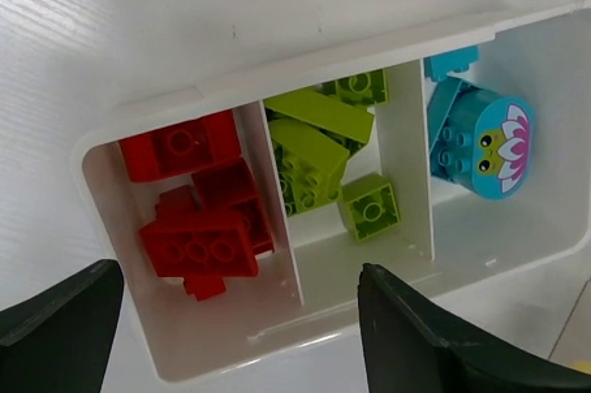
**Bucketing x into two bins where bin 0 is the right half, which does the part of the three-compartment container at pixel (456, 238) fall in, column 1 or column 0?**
column 0

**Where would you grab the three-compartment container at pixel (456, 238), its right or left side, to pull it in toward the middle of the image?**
left

